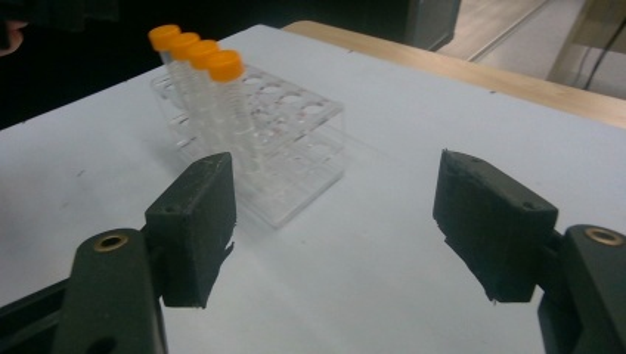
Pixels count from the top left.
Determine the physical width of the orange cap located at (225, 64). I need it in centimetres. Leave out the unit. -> 1.9
